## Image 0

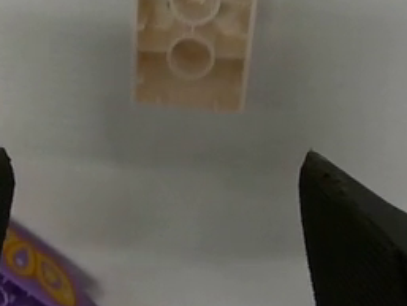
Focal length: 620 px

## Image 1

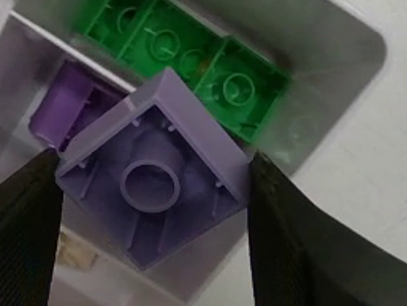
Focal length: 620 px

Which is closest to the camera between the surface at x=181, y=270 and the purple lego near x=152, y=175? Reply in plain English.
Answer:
Weighing the surface at x=181, y=270 against the purple lego near x=152, y=175 for camera distance, the nearer is the purple lego near x=152, y=175.
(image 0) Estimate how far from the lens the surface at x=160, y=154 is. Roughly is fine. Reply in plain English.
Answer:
From the lens, the surface at x=160, y=154 is about 21 cm away.
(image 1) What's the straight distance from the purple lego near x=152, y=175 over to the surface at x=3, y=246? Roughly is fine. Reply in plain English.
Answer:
Taking depth into account, the purple lego near x=152, y=175 and the surface at x=3, y=246 are 6 cm apart.
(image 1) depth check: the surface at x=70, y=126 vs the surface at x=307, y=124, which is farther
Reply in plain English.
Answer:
Depth comparison of the surface at x=70, y=126 and the surface at x=307, y=124: the farther is the surface at x=70, y=126.
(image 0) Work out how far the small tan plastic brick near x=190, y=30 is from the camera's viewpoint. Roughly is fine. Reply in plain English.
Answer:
From where the picture was taken, the small tan plastic brick near x=190, y=30 is about 16 cm away.
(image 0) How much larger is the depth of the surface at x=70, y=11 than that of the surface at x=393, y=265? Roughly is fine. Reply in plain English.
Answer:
The additional distance from the camera to the surface at x=70, y=11, beyond the surface at x=393, y=265, is 9 cm.
